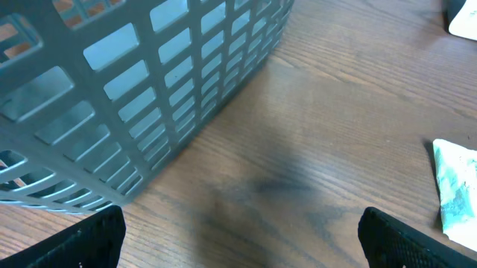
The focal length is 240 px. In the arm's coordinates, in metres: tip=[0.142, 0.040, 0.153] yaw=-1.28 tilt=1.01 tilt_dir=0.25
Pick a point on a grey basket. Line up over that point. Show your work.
Grey basket: at (123, 71)
Going straight down, the gripper lands at: (227, 256)
Gap right in the image ≈ -0.059 m
Gap up in the image ≈ 0.069 m
Image right, in the arm's axes = (cos(yaw), sin(yaw)) = (cos(-1.28), sin(-1.28)) = (0.287, -0.958)
Image up, in the arm's axes = (-sin(yaw), cos(yaw)) = (0.958, 0.287)
Move = gap right × image right + gap up × image up = -0.059 × (0.287, -0.958) + 0.069 × (0.958, 0.287) = (0.049, 0.076) m
Goal = tip + move = (0.142, 0.040) + (0.049, 0.076) = (0.191, 0.116) m
Length of the move = √(0.049² + 0.076²) = 0.090 m
Lined up before the move (within 0.02 m)? 0.090 ≥ 0.02, so no
